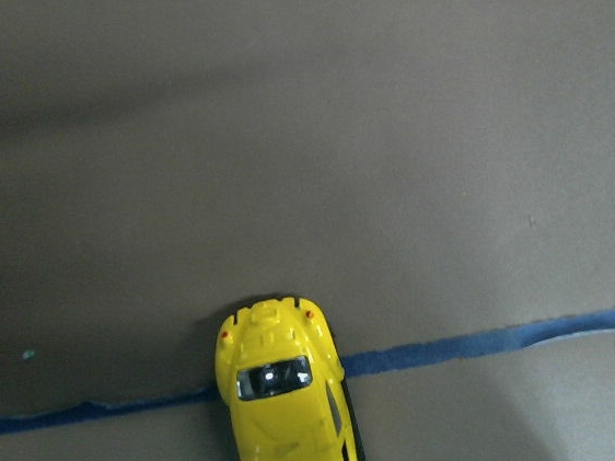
1. So how far away from us is pixel 196,39 in this picture?
around 7.7 inches
2. Measure pixel 467,24 to pixel 103,154, straight line.
around 6.0 inches
3. For this image, determine the depth of pixel 187,20.
around 7.6 inches
